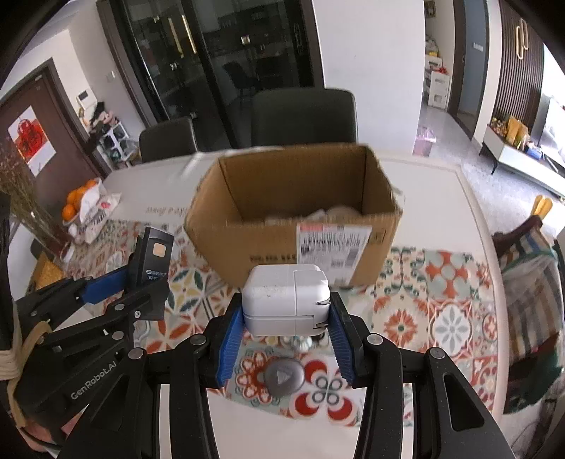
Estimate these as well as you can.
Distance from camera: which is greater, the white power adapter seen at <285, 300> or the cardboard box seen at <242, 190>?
the cardboard box
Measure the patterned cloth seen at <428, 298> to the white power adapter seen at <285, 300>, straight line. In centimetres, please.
roughly 29.3 cm
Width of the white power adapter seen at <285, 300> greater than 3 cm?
yes
